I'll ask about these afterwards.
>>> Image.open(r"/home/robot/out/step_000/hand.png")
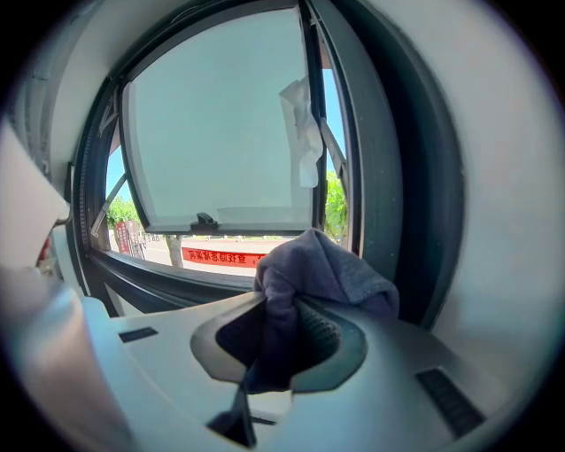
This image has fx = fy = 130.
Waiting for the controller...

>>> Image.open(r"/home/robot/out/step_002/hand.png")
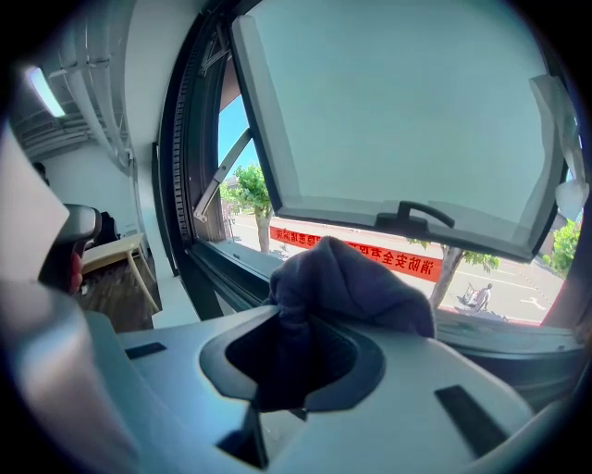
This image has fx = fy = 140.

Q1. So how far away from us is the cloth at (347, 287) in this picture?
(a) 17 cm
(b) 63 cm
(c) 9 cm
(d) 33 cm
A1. c

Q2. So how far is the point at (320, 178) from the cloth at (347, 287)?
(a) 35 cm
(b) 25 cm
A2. a

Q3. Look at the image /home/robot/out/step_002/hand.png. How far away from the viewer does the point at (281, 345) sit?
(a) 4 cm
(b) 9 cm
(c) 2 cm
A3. b

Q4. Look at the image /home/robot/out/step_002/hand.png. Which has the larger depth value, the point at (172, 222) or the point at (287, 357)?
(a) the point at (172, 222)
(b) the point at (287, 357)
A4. a

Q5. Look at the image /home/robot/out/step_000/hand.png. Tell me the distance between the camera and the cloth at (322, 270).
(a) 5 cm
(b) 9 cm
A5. b

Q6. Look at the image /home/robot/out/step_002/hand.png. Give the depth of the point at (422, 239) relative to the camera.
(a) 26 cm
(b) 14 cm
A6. a

